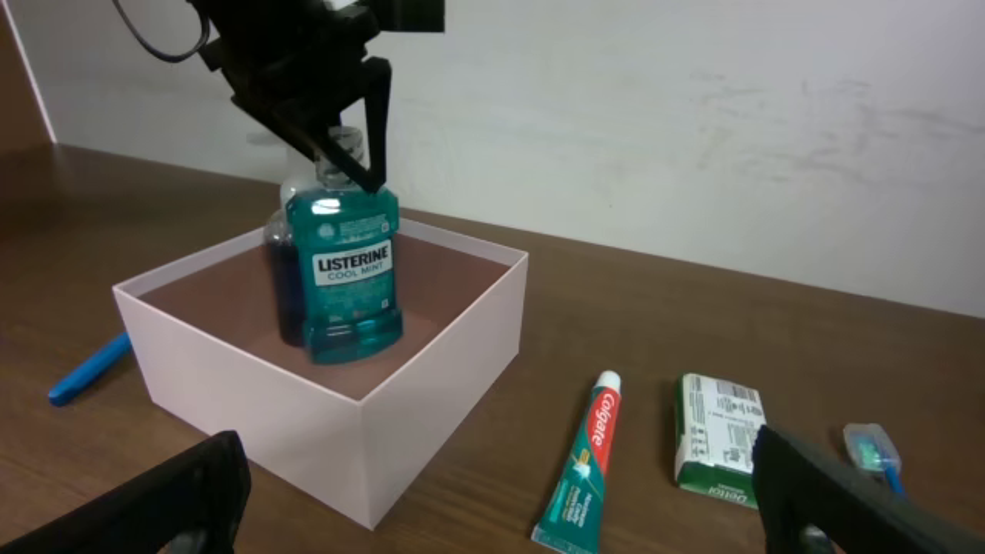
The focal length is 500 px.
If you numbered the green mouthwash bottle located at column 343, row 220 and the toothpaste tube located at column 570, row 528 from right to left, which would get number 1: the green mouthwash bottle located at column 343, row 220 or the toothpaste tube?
the toothpaste tube
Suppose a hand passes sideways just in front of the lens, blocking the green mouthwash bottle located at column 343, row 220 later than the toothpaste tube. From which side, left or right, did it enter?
right
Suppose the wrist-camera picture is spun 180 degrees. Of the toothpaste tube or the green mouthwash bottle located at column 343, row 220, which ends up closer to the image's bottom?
the green mouthwash bottle
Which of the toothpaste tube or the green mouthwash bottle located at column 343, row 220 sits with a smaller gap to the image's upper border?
the green mouthwash bottle
